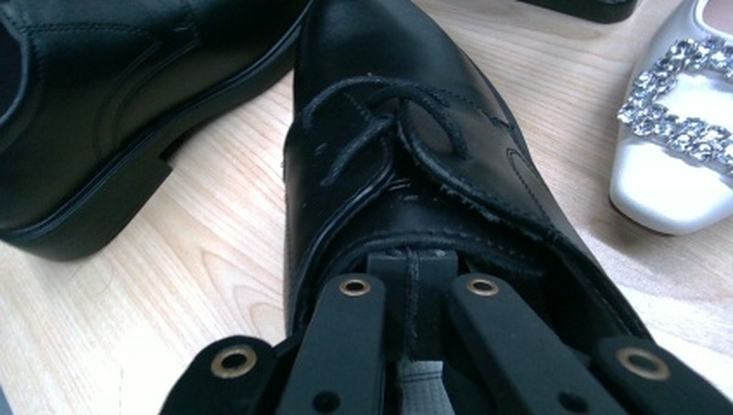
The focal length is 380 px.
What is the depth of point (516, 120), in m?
0.193
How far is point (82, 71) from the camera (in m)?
0.173
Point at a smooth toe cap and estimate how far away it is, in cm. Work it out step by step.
Pixel: (673, 194)
Endpoints: (652, 229), (683, 162)
Size in pixels = sqrt((683 - 652)^2 + (229 - 162)^2) = 74 px
True size ≈ 2.6 cm
Depth = focal length * true size / size in pixels = 380 * 2.6 / 74 = 13.4 cm
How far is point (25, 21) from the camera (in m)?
0.157
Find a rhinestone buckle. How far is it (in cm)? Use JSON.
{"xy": [699, 140], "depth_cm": 13.2}
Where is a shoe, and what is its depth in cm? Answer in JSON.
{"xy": [120, 73], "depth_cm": 18.4}
